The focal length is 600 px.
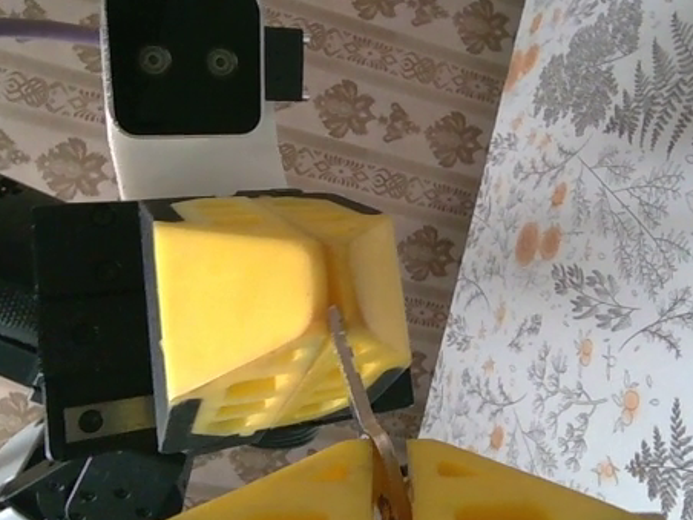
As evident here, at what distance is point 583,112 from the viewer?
45.5 cm

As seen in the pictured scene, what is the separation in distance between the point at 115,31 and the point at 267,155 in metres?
0.052

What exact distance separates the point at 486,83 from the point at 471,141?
74 mm

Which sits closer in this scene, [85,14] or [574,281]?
[574,281]

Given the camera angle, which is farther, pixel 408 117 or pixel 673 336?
pixel 408 117

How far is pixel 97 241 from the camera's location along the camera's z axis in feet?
0.525

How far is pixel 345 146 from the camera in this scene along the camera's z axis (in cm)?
69.9

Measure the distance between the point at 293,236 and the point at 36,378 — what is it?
0.183m

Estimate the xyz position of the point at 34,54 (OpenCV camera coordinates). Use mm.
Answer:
(-326, -215, 636)

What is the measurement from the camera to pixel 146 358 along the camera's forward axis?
0.542 ft

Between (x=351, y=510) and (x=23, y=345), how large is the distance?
20.2 centimetres

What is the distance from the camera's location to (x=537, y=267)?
1.565 feet

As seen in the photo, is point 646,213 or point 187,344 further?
point 646,213

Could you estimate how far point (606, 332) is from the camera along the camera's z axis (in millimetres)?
370

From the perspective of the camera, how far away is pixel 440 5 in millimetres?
698

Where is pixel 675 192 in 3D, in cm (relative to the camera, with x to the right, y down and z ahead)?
(19.0, -3.9, 33.2)

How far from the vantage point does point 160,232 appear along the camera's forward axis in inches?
4.32

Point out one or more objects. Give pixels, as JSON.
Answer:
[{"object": "key", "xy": [350, 373]}]
